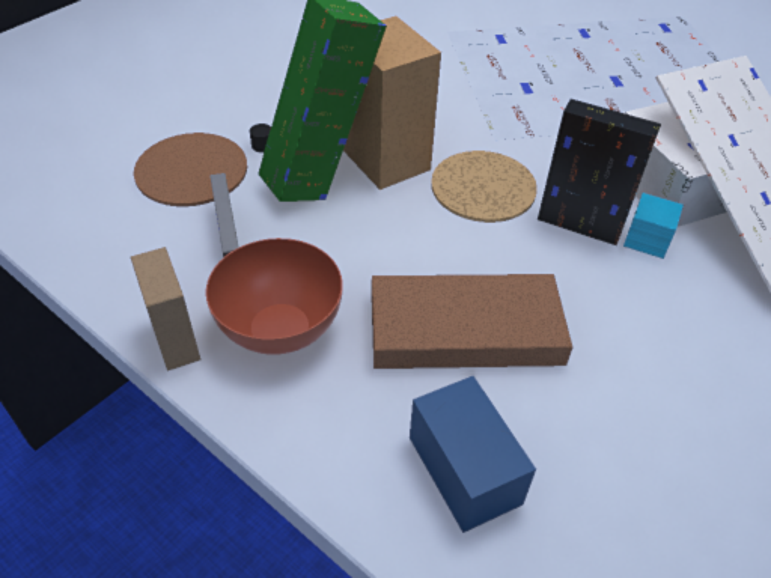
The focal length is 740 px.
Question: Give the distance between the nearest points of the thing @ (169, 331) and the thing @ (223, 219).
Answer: approx. 4.3 cm

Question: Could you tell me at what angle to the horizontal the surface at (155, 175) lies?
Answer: approx. 0 deg

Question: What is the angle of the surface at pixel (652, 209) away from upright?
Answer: approx. 90 deg

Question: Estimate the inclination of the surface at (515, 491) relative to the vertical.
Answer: approx. 0 deg

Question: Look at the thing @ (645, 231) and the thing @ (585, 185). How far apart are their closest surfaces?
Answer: approx. 0.5 cm

